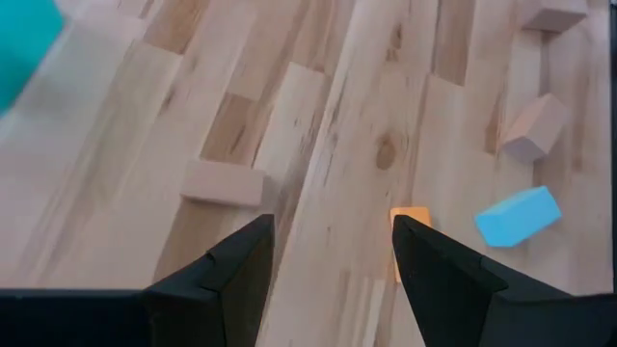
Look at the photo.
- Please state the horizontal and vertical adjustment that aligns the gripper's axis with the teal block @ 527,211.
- The gripper should go 17.3 cm right and 6.2 cm down.
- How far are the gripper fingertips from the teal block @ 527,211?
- Estimated at 23.0 cm.
